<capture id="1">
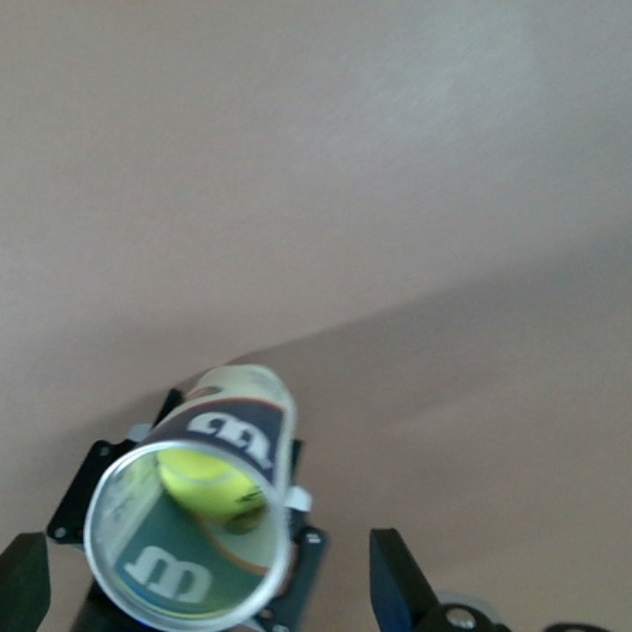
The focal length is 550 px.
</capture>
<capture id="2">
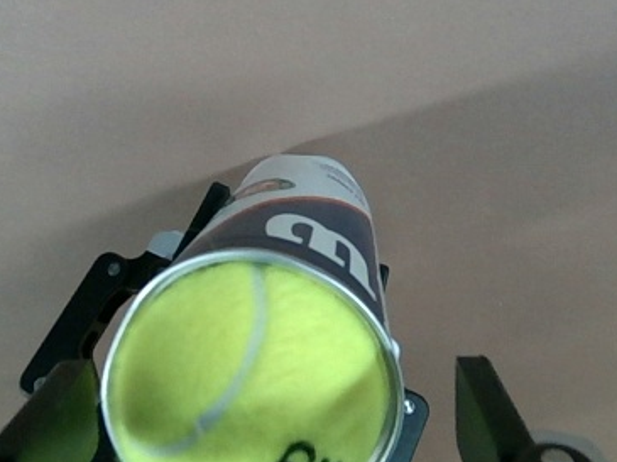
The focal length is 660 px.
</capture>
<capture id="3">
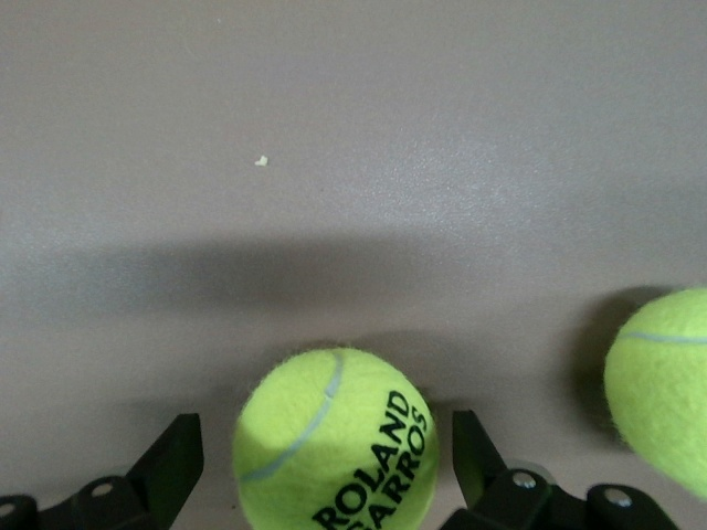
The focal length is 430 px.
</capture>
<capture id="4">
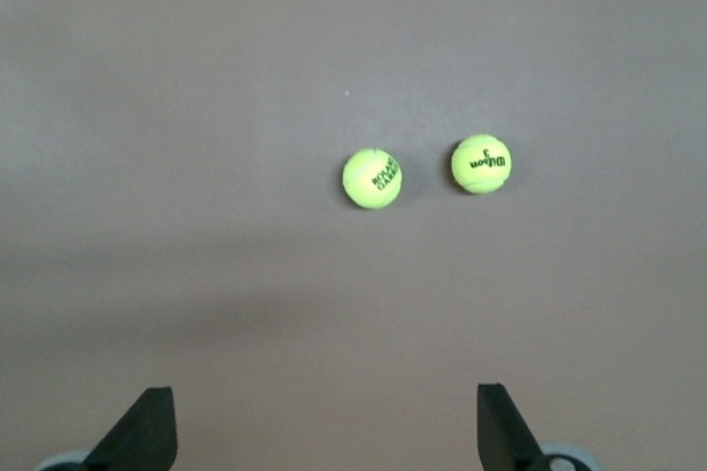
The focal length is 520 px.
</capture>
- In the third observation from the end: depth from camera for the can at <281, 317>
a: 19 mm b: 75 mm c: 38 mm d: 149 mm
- d: 149 mm
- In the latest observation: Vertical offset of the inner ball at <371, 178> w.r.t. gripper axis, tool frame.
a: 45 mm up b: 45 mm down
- a: 45 mm up
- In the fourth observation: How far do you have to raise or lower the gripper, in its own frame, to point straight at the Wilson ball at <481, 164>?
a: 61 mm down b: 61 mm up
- b: 61 mm up
